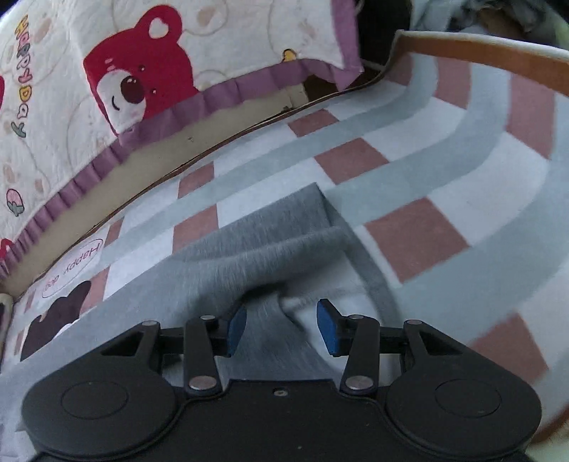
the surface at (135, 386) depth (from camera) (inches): 2.0
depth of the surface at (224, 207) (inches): 13.1
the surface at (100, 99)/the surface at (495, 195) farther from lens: surface at (100, 99)
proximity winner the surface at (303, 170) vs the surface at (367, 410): surface at (367, 410)
